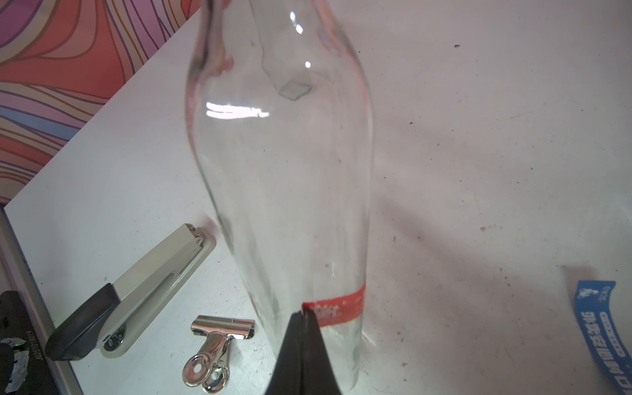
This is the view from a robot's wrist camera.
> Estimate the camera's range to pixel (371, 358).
Approx. 0.186 m
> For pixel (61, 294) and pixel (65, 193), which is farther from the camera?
Pixel (65, 193)
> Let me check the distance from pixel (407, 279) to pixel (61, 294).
Approx. 0.415 m
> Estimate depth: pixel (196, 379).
Approx. 0.181 m
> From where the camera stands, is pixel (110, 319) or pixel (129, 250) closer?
Pixel (110, 319)
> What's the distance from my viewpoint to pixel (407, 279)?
Approx. 0.201 m
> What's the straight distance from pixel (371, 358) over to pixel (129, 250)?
Approx. 0.304 m
